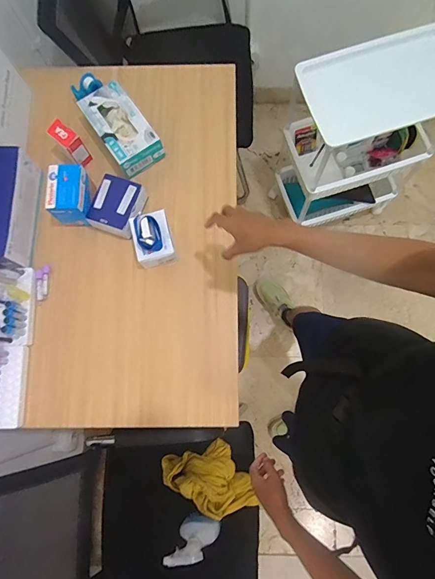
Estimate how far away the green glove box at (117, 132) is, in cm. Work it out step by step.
Edges: (84, 73), (149, 167)
True size ≈ 26.9 cm
Apparent size = √((149 − 84)² + (167 − 73)²) = 114 px
Focal length ≈ 350 px
Distance = focal length × true size ÷ apparent size = 350 × 26.9 ÷ 114 = 82.6 cm
